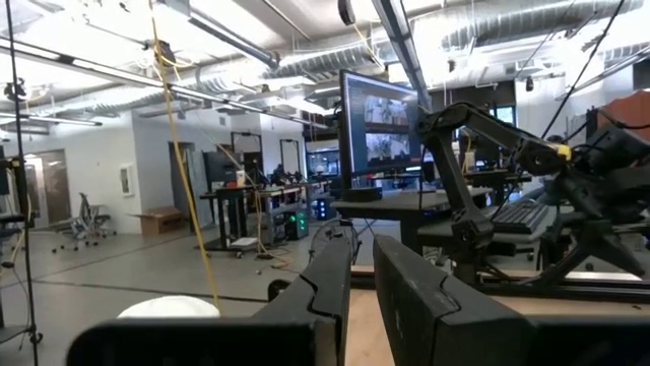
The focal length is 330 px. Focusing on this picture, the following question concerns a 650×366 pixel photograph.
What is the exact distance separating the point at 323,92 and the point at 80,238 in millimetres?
5024

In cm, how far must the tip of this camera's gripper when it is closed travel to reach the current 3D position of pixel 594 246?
54.3

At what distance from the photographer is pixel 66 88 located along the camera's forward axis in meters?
5.383

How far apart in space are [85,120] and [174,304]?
599.9 cm

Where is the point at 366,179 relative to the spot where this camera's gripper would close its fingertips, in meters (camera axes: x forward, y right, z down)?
(1.341, 0.160, -0.050)

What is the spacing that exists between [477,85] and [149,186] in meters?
6.086

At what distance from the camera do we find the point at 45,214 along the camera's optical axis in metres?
5.801

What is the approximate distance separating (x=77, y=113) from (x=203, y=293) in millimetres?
4692

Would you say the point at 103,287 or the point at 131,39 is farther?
the point at 131,39

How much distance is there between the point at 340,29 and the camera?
14.070ft

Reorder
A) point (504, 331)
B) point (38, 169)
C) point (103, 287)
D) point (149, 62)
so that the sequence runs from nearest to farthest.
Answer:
point (504, 331)
point (103, 287)
point (149, 62)
point (38, 169)

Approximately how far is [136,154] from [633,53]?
7745 millimetres

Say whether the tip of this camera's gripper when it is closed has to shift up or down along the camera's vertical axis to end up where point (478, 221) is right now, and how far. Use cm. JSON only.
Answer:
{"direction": "down", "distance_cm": 5.5}

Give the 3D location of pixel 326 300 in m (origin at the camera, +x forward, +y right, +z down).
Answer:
(0.064, 0.000, 0.022)

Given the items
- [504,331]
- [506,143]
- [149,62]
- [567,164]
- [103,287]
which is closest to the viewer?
[504,331]

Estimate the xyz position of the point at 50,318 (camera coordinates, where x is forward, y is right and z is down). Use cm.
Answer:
(285.9, -243.2, 115.9)

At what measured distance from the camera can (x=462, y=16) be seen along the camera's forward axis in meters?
3.738

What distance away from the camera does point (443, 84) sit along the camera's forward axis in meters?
5.407

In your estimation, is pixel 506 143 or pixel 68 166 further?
pixel 68 166

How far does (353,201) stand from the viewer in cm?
141.3

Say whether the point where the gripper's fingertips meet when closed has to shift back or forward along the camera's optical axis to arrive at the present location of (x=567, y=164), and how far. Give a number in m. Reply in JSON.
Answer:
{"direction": "forward", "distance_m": 0.434}

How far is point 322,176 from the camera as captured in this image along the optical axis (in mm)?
5626

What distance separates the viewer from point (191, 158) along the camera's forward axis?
219.75 inches

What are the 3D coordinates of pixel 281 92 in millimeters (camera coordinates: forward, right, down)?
(5665, -785, -1626)

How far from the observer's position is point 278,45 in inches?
178.92

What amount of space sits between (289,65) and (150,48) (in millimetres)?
1814
